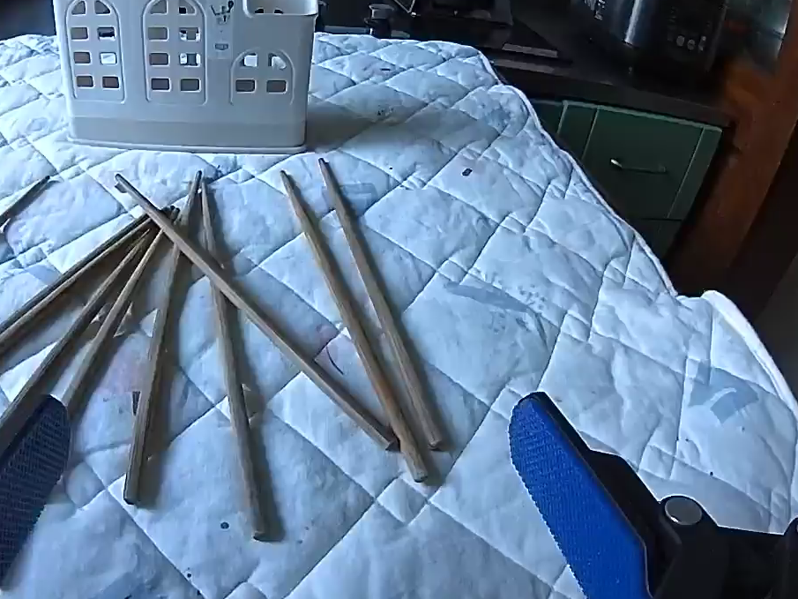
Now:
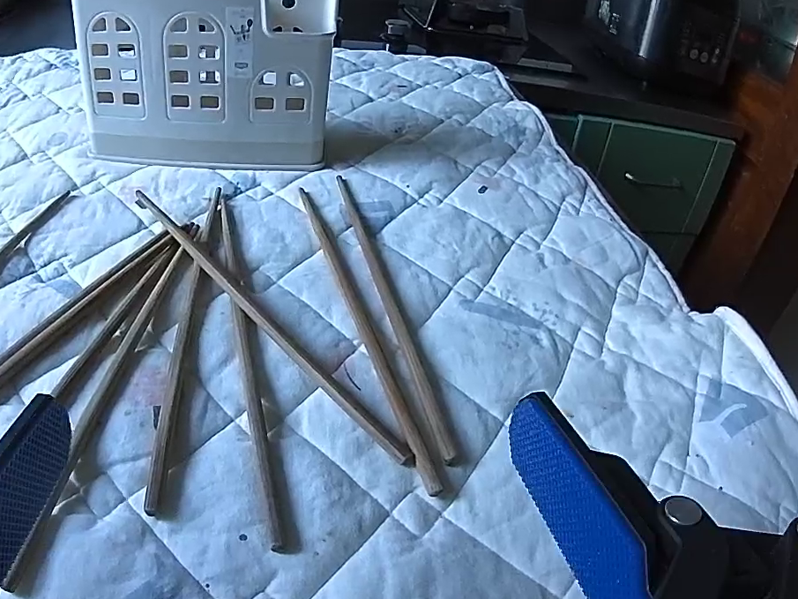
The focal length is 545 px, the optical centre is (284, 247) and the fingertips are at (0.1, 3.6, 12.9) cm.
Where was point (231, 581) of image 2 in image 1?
[212, 571]
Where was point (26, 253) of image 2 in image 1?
[4, 239]
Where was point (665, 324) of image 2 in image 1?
[653, 308]
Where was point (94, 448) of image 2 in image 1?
[73, 436]
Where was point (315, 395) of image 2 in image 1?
[296, 379]
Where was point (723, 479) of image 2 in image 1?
[714, 465]
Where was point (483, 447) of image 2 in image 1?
[469, 432]
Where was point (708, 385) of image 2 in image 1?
[697, 370]
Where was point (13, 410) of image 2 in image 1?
out of view
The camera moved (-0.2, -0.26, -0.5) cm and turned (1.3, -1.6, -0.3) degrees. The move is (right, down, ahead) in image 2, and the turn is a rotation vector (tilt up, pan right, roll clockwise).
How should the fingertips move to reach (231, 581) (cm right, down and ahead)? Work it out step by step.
Same point in image 1: (212, 571)
Lens distortion: too large to triangulate
Estimated depth ≈ 17.1 cm
Right of the camera ≈ -1.9 cm
Down from the camera ≈ 12.2 cm
Offset = (right, down, depth) - fingertips = (-1.9, 12.2, 17.1) - (0.1, 3.6, 12.9) = (-2.0, 8.6, 4.2) cm
Would the fingertips close on that exact spot? no
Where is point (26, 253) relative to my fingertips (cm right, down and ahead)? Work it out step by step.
Same point in image 1: (4, 239)
Lens distortion: too large to triangulate
Estimated depth ≈ 32.0 cm
Right of the camera ≈ -16.5 cm
Down from the camera ≈ 0.4 cm
Offset = (right, down, depth) - fingertips = (-16.5, 0.4, 32.0) - (0.1, 3.6, 12.9) = (-16.6, -3.2, 19.1) cm
Would the fingertips close on that exact spot? no
